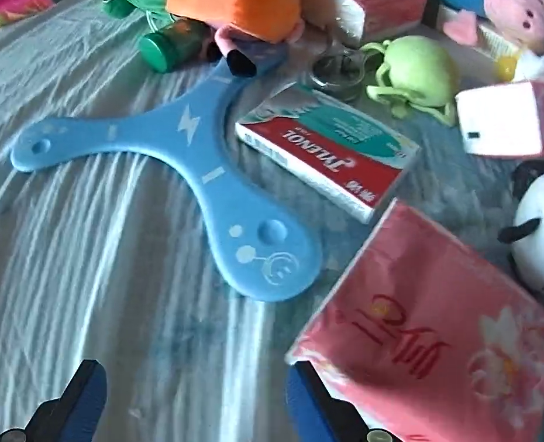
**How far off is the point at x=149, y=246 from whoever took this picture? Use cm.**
20.3

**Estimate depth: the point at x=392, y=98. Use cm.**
26.3

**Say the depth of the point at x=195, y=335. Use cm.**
17.6

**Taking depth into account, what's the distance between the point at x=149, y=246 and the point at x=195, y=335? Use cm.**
6.1

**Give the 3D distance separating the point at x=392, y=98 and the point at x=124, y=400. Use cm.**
27.5

